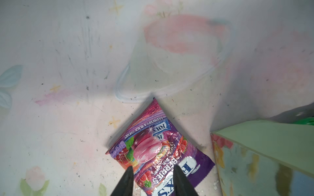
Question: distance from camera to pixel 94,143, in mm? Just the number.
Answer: 228

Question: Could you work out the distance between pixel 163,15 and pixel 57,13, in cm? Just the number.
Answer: 21.8

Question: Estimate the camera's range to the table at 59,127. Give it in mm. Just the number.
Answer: 228

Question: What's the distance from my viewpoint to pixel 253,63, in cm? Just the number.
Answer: 23.1

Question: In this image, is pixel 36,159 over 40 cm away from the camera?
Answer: No

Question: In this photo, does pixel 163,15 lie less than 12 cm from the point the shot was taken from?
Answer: No

